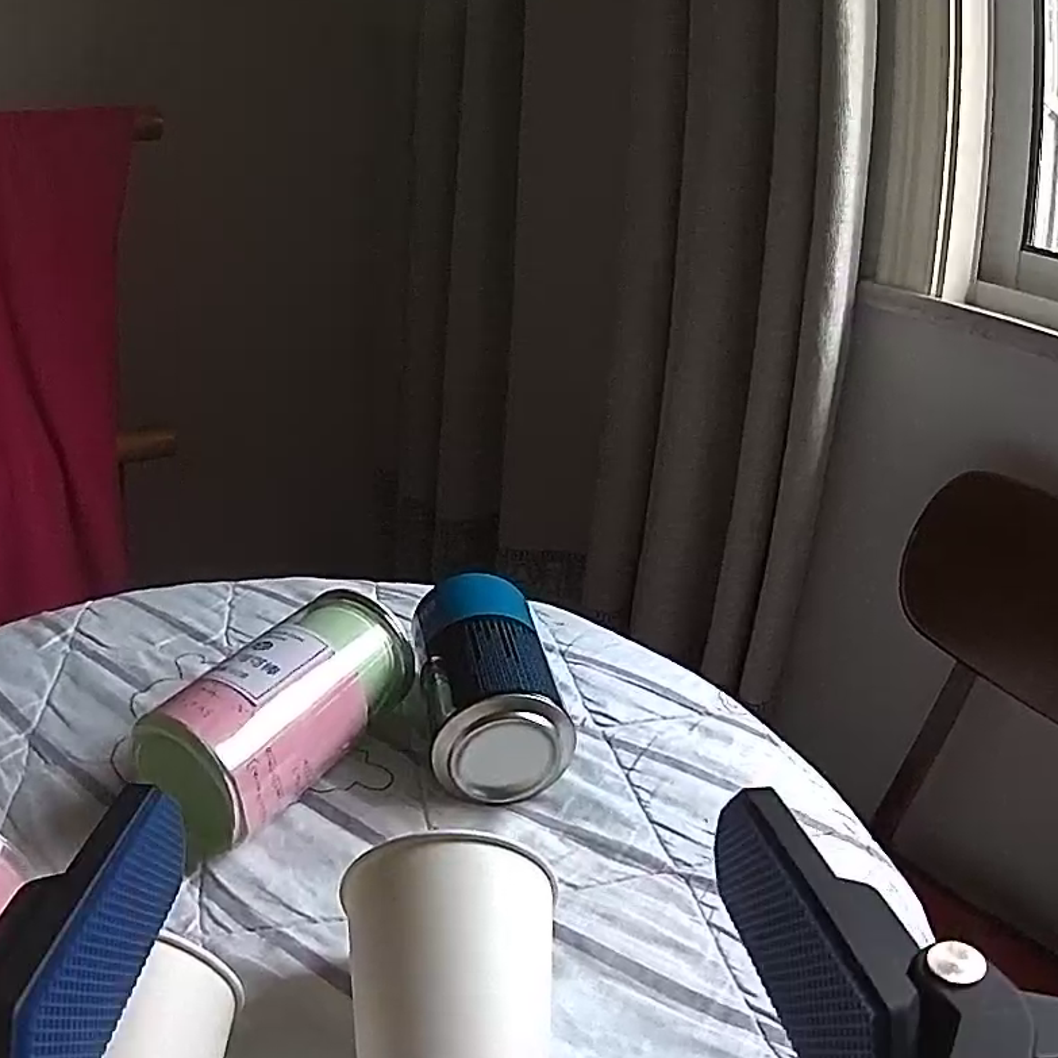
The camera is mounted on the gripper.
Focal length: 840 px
Query: For my lab report, what is the width of the blue-capped can located at 489,692?
Result: 6.1 cm
Query: Report the point-to-point distance between the blue-capped can located at 489,692 and the green-and-pink can located at 280,716.
Result: 8.8 cm
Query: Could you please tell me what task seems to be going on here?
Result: The gripper seems to be about to pick up a paper cup from the table.
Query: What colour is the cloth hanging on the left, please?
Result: Deep pinkish red
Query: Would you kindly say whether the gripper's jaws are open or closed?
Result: They are open.
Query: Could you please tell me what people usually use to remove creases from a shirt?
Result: A clothes iron
